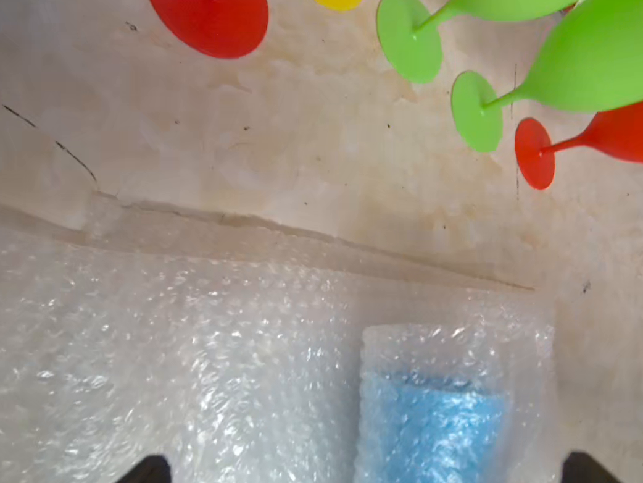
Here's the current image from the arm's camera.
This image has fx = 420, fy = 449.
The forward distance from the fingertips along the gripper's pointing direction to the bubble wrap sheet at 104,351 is 9.9 centimetres.
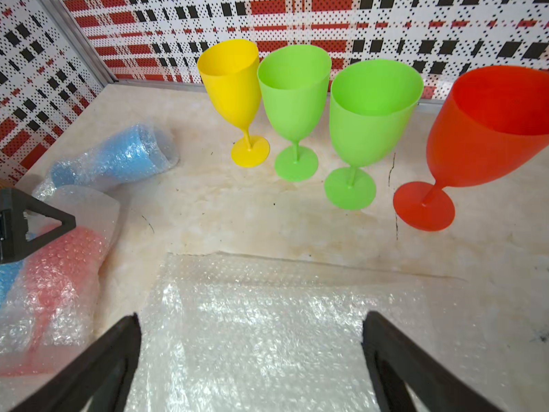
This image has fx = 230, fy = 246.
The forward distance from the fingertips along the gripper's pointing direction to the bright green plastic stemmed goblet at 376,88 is 22.1 centimetres.
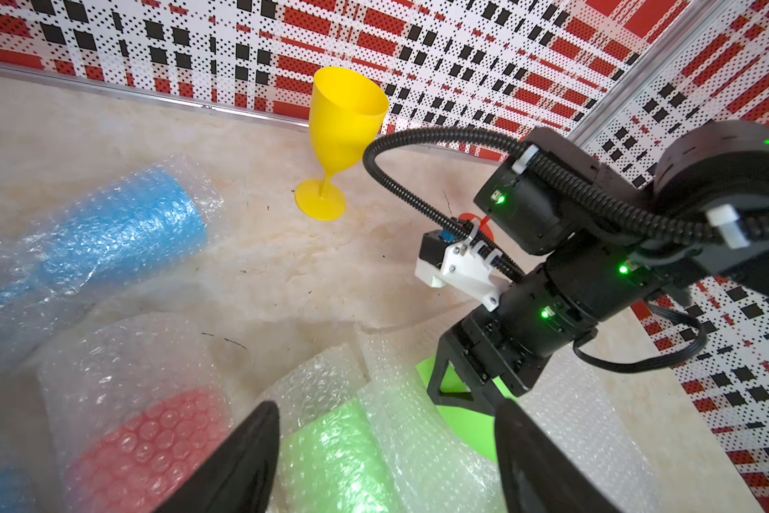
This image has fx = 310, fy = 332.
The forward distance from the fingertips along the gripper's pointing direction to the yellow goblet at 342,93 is 33.8 centimetres.
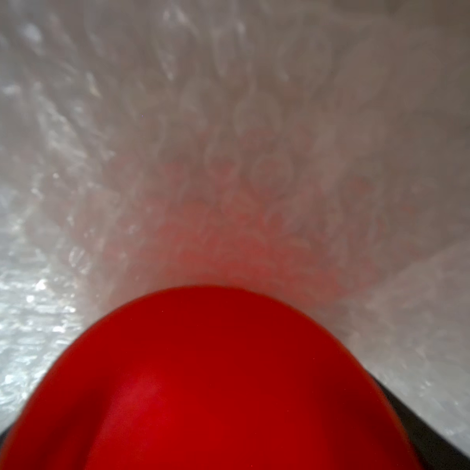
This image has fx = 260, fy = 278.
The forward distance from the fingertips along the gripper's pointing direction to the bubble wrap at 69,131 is 0.8 centimetres.
